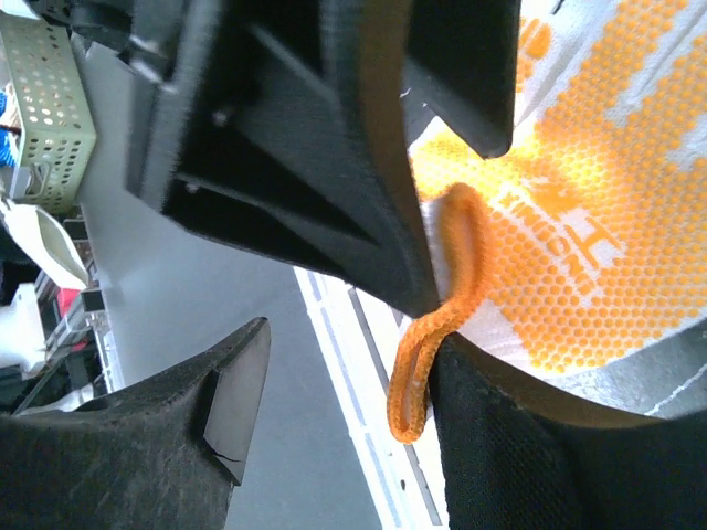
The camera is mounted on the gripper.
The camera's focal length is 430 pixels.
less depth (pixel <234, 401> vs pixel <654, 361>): Pixel <234, 401>.
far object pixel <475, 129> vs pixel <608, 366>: Pixel <608, 366>.
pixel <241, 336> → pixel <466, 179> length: 13 centimeters.
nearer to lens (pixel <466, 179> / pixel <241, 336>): Pixel <241, 336>.
